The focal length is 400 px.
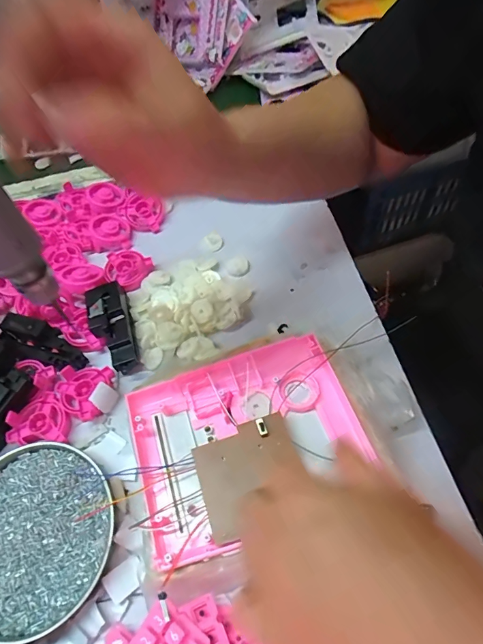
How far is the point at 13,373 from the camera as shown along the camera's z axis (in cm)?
34.5

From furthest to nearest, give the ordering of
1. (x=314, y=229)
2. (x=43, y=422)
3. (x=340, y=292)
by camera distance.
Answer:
(x=314, y=229) → (x=340, y=292) → (x=43, y=422)

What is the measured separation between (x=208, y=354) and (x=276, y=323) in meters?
0.07

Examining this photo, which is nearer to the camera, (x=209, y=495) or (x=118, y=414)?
(x=209, y=495)

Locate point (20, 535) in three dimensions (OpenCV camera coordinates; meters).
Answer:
(-0.173, 0.168, 0.287)

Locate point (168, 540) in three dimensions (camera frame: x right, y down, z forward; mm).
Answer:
(-51, 151, 264)

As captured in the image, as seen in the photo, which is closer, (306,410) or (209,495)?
(209,495)

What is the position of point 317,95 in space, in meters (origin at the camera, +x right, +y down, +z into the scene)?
(0.059, -0.181, 0.342)

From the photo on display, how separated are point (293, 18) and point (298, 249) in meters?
0.45

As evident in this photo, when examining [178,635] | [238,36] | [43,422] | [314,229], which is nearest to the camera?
[178,635]

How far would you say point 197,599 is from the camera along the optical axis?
254 mm

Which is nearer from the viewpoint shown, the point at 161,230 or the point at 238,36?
the point at 161,230

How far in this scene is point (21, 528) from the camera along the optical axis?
0.949 ft

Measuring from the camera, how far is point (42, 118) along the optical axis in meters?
0.15

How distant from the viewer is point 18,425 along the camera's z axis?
1.113 ft

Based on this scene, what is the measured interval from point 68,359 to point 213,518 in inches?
8.21

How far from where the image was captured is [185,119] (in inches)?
7.21

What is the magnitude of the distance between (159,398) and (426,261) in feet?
2.87

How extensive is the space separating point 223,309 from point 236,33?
44.8 centimetres

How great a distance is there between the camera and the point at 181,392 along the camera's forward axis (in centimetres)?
32.4

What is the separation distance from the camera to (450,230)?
3.338ft

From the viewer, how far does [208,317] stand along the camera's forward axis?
1.282 ft

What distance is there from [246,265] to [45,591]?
0.34 metres
